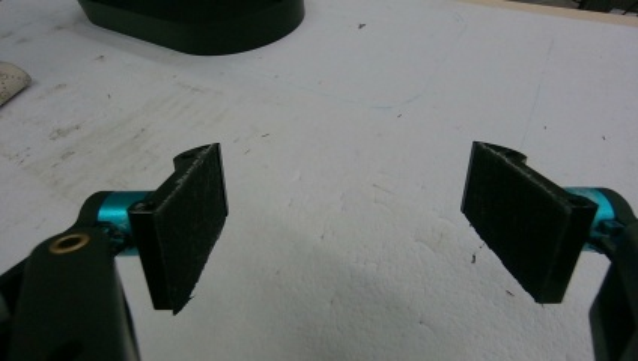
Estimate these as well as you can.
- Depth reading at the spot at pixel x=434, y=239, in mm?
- Approximately 157 mm
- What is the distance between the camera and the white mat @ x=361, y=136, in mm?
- Approximately 210 mm
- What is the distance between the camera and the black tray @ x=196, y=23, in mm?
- Approximately 280 mm
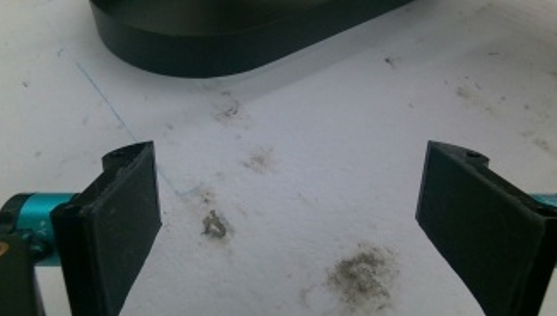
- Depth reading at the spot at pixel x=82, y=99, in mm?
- Approximately 211 mm
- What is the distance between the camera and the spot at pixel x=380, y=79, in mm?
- Approximately 247 mm
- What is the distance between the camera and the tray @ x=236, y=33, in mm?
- Approximately 215 mm
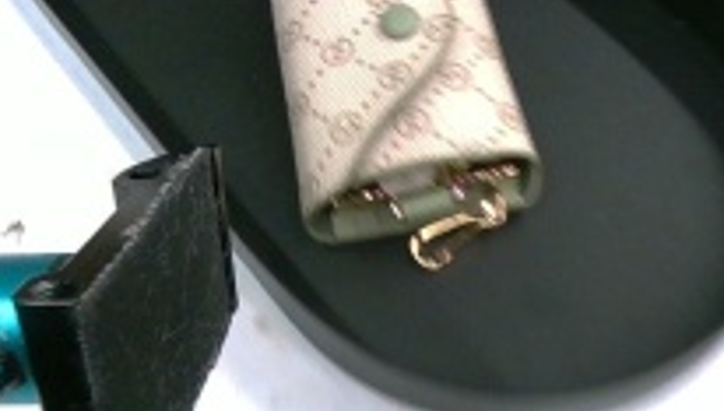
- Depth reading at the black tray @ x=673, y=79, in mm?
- Approximately 221 mm
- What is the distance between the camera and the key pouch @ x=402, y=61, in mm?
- Approximately 192 mm
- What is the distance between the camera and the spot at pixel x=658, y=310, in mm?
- Approximately 186 mm
